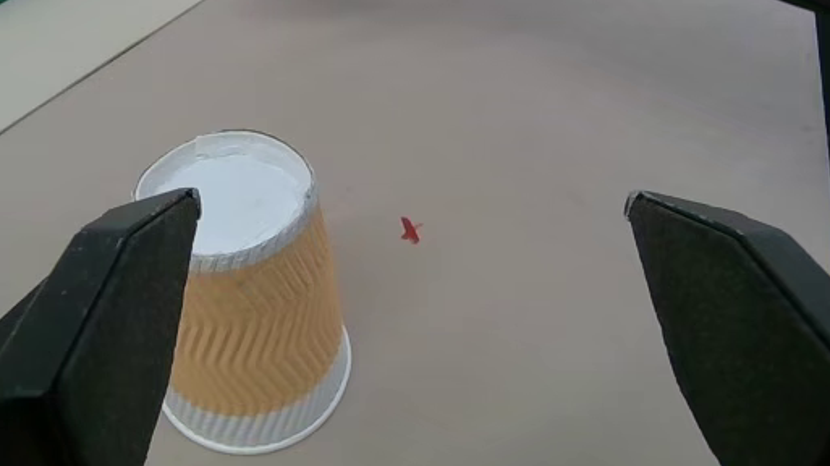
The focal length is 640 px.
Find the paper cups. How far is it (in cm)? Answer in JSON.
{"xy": [245, 298], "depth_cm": 16.3}
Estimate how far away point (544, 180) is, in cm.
29.5
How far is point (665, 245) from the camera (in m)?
0.091
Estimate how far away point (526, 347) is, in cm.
22.8
